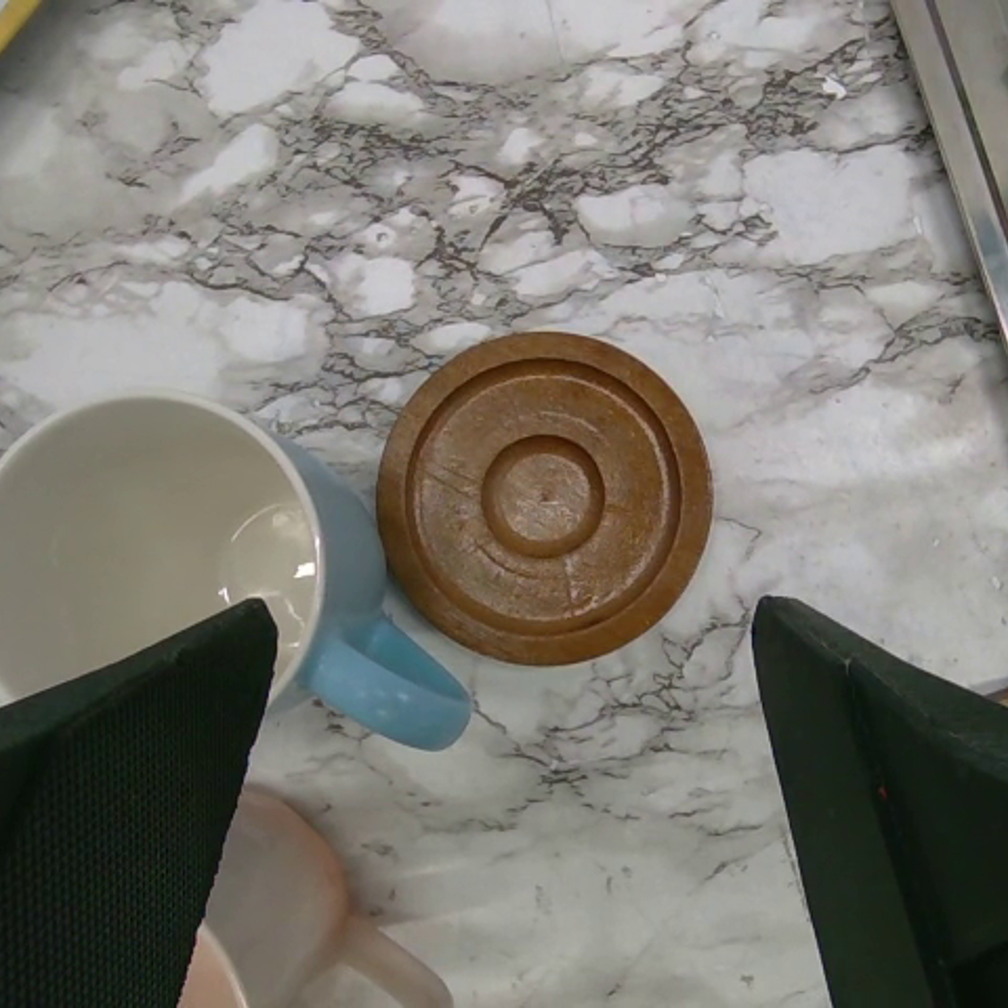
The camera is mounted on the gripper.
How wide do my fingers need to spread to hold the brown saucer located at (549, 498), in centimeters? 10.8 centimeters
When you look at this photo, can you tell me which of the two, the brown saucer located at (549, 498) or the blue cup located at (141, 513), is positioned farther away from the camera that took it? the brown saucer
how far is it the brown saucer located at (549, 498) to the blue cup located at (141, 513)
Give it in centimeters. 12.2 centimeters
